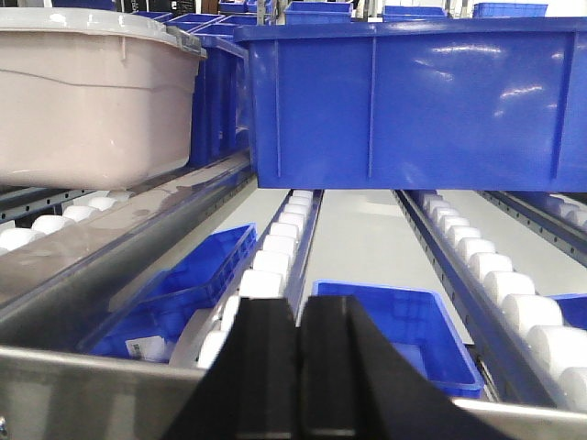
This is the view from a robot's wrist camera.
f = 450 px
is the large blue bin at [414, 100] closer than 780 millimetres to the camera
Yes.
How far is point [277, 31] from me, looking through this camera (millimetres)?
About 451 millimetres.
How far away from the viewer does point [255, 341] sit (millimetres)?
About 91 millimetres.
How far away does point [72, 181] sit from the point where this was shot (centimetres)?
About 41.7 centimetres.
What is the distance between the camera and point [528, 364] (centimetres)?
About 20.7 centimetres.
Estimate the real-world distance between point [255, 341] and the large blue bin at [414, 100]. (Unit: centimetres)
About 41.4 centimetres.
